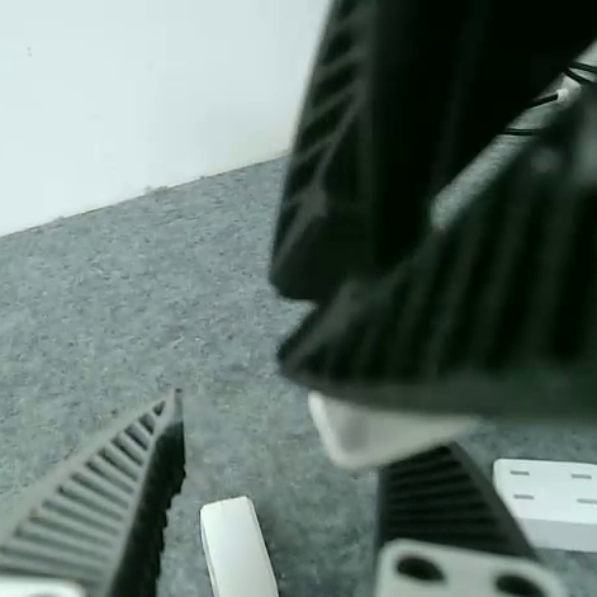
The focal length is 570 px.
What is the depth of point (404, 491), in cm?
9.6
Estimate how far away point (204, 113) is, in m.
0.451
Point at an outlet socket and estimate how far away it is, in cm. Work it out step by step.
Location: (571, 506)
Endpoints: (569, 551), (574, 462)
Apparent span = √((574 − 569)² + (551 − 462)²) = 89 px
Actual span ≈ 3.4 cm
Depth = focal length × actual span ÷ apparent span = 570 × 3.4 ÷ 89 = 21.8 cm
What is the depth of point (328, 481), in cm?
25.8
